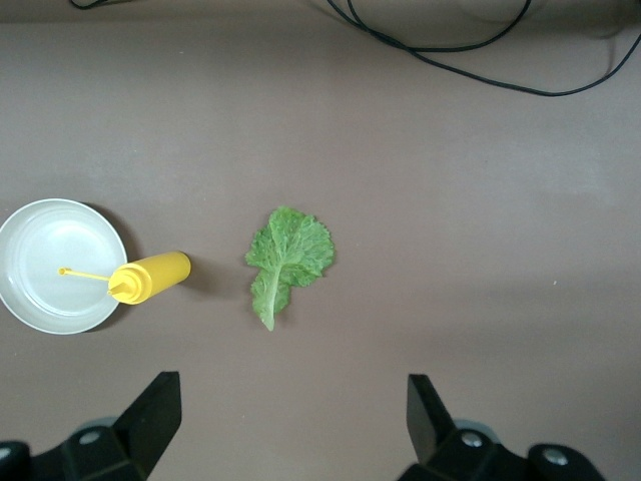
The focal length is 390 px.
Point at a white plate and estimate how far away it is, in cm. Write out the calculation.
Pixel: (52, 234)
Opposite edges: (63, 199), (63, 334)
Apparent span = 334 − 199 = 135 px
Real span ≈ 19.7 cm
Depth = focal length × real span ÷ apparent span = 390 × 19.7 ÷ 135 = 56.9 cm
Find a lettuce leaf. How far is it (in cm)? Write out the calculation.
Pixel: (292, 250)
Opposite edges: (252, 293), (317, 221)
Apparent span = √((317 − 252)² + (293 − 221)²) = 97 px
Real span ≈ 13.9 cm
Depth = focal length × real span ÷ apparent span = 390 × 13.9 ÷ 97 = 55.9 cm
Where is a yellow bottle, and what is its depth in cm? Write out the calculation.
Pixel: (136, 281)
Opposite edges: (140, 259), (157, 293)
Apparent span = √((157 − 140)² + (293 − 259)²) = 38 px
Real span ≈ 4.4 cm
Depth = focal length × real span ÷ apparent span = 390 × 4.4 ÷ 38 = 45.2 cm
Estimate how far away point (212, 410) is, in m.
0.595
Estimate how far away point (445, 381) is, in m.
0.586
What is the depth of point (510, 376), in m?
0.584
